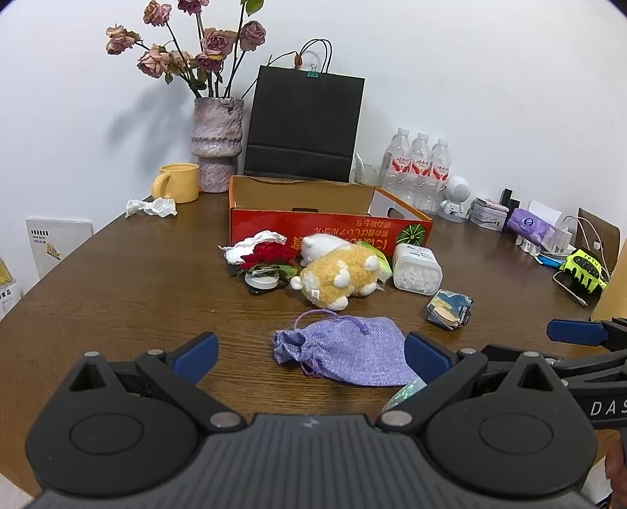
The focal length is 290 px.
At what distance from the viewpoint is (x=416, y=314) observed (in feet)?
1.142

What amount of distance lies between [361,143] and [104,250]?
2.268 ft

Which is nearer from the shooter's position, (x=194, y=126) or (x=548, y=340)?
(x=548, y=340)

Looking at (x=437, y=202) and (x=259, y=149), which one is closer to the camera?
(x=259, y=149)

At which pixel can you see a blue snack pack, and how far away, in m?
(450, 309), 0.334 m

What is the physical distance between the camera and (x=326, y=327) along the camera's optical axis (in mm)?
257

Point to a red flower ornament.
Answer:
(269,254)

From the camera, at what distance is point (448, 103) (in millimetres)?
715

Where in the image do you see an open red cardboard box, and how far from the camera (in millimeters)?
(329, 230), 432 millimeters

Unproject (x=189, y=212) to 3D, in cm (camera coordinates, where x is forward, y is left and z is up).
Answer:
(55.9, 25.3, 10.2)

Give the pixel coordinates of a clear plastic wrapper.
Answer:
(404, 394)

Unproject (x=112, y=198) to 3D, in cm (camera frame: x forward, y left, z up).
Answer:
(79.3, 66.3, 21.3)

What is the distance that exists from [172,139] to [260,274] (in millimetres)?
640

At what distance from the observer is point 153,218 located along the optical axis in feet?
1.682

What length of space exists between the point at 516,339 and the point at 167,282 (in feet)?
1.535

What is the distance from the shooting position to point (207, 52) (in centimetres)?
45.8

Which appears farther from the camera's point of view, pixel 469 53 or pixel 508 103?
pixel 508 103

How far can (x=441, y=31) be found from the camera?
1.984 ft

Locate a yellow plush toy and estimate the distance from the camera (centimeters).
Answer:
[337,273], 31.3 centimeters

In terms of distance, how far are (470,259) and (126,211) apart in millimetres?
707

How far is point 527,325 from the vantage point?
351 mm

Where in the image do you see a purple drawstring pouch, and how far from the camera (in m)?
(345,352), 0.249 m

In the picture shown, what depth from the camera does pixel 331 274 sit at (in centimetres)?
31.3
